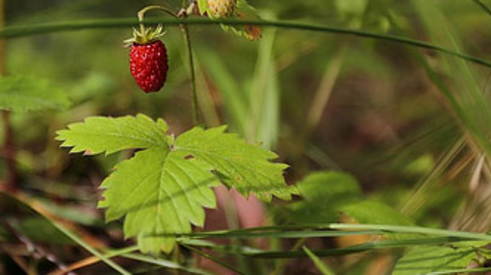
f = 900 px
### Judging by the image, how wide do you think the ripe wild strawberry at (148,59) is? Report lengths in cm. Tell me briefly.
Somewhere near 1.0 cm.

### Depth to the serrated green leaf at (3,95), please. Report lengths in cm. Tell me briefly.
It's about 25.9 cm away.

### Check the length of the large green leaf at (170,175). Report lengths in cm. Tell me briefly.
Around 5.6 cm, longest side.

